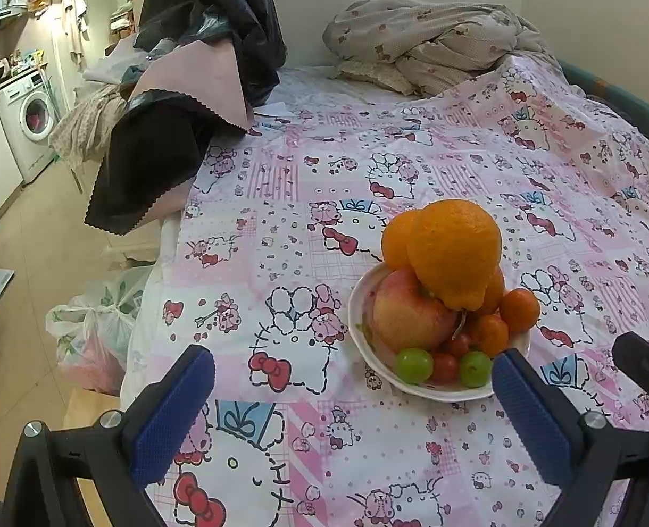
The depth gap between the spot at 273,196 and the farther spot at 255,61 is 14.8 cm.
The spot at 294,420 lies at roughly 25.4 cm from the camera.
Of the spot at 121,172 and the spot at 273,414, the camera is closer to the spot at 273,414.
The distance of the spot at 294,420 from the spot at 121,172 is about 42.8 cm.
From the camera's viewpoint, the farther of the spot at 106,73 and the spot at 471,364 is the spot at 106,73.
